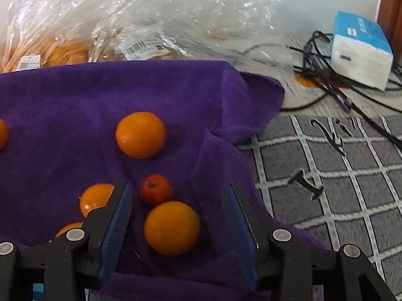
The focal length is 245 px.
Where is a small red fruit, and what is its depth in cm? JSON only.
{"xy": [156, 188], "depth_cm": 16.0}
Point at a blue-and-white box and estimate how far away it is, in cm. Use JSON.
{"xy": [361, 49], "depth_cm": 23.2}
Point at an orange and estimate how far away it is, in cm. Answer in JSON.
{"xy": [172, 227], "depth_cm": 13.1}
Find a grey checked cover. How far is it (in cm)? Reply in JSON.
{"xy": [352, 173], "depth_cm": 16.8}
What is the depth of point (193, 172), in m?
0.181
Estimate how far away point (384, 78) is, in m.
0.230
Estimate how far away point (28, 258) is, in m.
0.063
